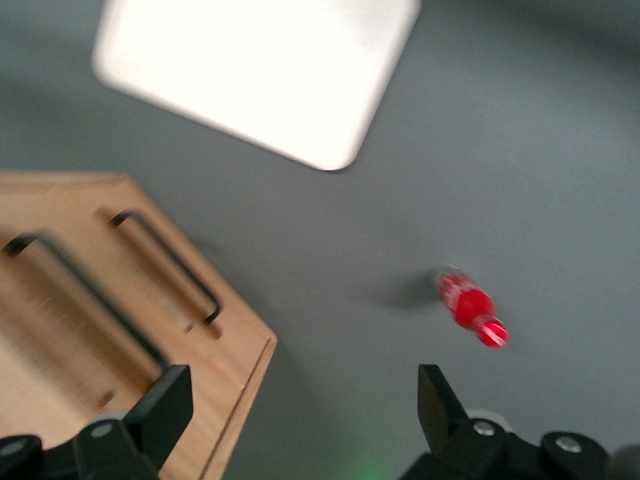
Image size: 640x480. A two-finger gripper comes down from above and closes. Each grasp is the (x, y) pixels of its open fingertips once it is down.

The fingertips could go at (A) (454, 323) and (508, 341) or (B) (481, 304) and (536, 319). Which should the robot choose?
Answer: A

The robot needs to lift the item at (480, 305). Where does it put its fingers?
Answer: [[472, 342], [494, 304]]

